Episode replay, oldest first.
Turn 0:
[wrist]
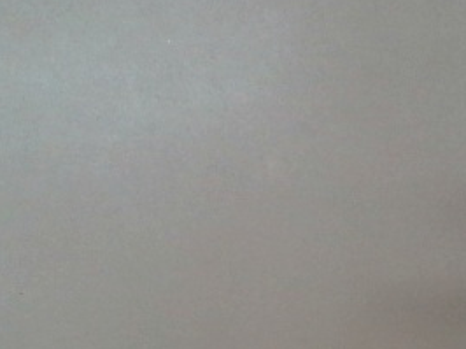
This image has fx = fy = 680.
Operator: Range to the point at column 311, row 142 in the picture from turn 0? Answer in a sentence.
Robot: The camera sees the point at column 311, row 142 in the picture from turn 0 at a depth of 619 millimetres.
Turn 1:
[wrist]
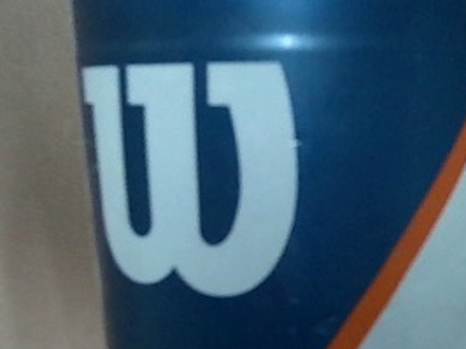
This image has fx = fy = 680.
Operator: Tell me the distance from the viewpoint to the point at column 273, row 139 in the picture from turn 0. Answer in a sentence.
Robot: The point at column 273, row 139 in the picture from turn 0 has a depth from the camera of 624 millimetres.
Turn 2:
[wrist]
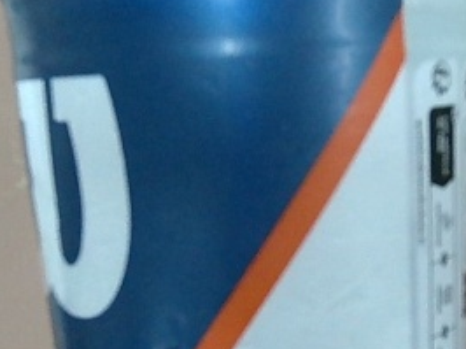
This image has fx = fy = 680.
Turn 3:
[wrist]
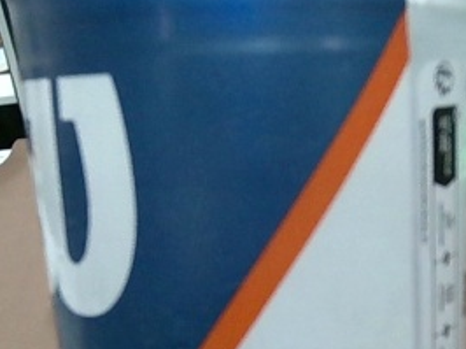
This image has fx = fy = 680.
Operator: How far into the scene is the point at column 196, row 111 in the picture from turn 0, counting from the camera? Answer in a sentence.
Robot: The range from the camera to the point at column 196, row 111 in the picture from turn 0 is 633 millimetres.
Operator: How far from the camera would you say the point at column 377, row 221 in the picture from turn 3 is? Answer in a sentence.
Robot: The distance between the camera and the point at column 377, row 221 in the picture from turn 3 comes out to 85 millimetres.
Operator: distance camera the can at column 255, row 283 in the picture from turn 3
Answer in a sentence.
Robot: Seen from the camera, the can at column 255, row 283 in the picture from turn 3 lies at a depth of 83 millimetres.
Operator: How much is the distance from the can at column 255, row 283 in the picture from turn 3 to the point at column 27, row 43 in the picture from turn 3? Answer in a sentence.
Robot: The estimated distance from the point at column 27, row 43 in the picture from turn 3 to the can at column 255, row 283 in the picture from turn 3 is 41 millimetres.
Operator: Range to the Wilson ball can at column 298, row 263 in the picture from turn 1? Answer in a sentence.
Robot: The Wilson ball can at column 298, row 263 in the picture from turn 1 has a depth from the camera of 87 millimetres.
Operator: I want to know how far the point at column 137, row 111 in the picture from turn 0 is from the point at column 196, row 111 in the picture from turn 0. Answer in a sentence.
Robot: A straight line from the point at column 137, row 111 in the picture from turn 0 to the point at column 196, row 111 in the picture from turn 0 would be 54 millimetres long.
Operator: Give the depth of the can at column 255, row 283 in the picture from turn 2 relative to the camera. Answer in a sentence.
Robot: Seen from the camera, the can at column 255, row 283 in the picture from turn 2 lies at a depth of 83 millimetres.
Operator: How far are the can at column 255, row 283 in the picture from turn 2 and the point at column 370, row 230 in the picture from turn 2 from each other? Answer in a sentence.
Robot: The can at column 255, row 283 in the picture from turn 2 and the point at column 370, row 230 in the picture from turn 2 sit about 16 millimetres from each other.
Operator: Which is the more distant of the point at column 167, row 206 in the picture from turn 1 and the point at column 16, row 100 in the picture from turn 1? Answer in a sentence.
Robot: Between the point at column 167, row 206 in the picture from turn 1 and the point at column 16, row 100 in the picture from turn 1, the more distant from the lens is the point at column 16, row 100 in the picture from turn 1.
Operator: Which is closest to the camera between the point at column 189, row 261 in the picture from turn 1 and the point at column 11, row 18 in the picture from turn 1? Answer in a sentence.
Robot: Of the point at column 189, row 261 in the picture from turn 1 and the point at column 11, row 18 in the picture from turn 1, nearest the camera position is the point at column 189, row 261 in the picture from turn 1.
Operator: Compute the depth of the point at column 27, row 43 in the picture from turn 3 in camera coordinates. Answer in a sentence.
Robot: Along the camera's viewing axis, the point at column 27, row 43 in the picture from turn 3 is 92 millimetres out.
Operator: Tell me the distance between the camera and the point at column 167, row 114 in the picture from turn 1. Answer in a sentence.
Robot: By my estimate, the point at column 167, row 114 in the picture from turn 1 is 91 millimetres from the camera.
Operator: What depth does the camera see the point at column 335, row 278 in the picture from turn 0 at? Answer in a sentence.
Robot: The camera sees the point at column 335, row 278 in the picture from turn 0 at a depth of 622 millimetres.
